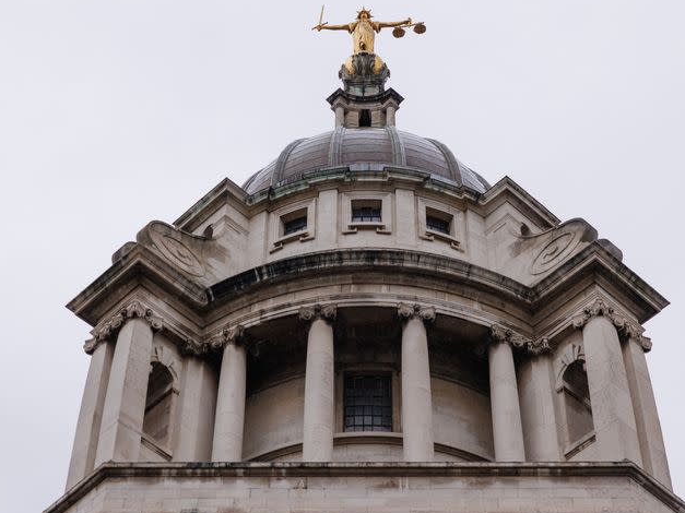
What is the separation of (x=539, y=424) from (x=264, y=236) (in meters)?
11.2

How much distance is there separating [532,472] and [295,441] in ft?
45.9

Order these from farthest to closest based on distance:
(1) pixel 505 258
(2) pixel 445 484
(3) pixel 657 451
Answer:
(1) pixel 505 258 > (3) pixel 657 451 > (2) pixel 445 484

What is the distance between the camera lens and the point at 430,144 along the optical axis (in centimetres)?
5367

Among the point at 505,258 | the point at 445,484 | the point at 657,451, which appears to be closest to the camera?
the point at 445,484

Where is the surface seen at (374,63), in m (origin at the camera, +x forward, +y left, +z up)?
(62.62, -1.29, 7.84)

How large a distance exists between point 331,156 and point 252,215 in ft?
12.4

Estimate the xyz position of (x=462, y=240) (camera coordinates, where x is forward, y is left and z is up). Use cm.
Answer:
(4777, -373, 49)

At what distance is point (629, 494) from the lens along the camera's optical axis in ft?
97.1

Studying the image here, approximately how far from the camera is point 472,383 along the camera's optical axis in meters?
44.7

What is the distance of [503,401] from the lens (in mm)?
42025

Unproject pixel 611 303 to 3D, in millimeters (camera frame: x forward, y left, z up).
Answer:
(42250, -7390, -1307)

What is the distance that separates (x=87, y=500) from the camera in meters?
31.4

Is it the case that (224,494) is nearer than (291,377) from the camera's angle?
Yes

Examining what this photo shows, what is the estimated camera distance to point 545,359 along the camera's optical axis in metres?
43.2

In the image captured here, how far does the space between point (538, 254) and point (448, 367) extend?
4.49m

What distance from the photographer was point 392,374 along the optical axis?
44501 millimetres

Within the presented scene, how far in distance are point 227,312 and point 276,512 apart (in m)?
16.3

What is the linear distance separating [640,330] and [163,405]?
44.0 feet

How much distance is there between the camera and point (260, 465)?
2924cm

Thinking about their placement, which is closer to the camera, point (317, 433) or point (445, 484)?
point (445, 484)

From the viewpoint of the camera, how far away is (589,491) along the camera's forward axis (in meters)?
29.4

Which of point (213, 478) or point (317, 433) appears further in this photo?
point (317, 433)
